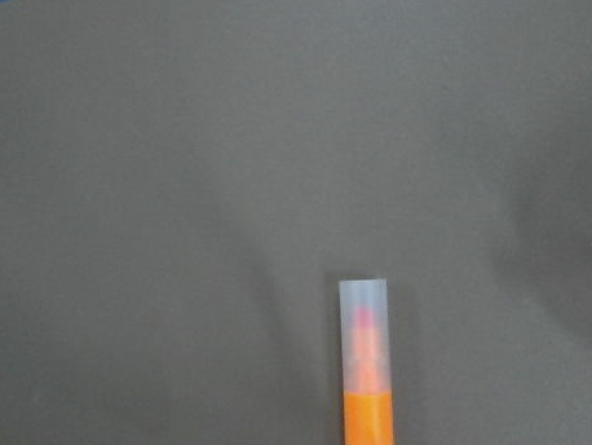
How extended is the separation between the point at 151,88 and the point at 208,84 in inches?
0.77

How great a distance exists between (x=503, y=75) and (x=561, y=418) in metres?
0.121

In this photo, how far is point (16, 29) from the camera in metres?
0.211

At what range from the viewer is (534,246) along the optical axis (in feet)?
0.679

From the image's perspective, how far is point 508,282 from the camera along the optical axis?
20.6cm

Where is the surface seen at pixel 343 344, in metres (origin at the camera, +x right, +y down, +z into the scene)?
(0.016, 0.040, 0.198)

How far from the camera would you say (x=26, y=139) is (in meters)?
0.208

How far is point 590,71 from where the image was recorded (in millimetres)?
214

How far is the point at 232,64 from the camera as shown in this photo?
0.211m

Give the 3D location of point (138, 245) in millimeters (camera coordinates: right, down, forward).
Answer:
(-53, 8, 205)

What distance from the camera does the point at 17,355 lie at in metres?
0.201

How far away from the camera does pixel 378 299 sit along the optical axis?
196 millimetres

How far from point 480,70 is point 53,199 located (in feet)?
0.510

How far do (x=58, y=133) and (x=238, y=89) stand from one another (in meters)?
0.063

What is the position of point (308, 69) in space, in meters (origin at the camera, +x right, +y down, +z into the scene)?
(0.004, -0.054, 0.212)

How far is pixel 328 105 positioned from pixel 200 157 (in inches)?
1.90

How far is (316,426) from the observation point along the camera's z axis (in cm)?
20.0

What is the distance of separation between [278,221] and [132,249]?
50 millimetres
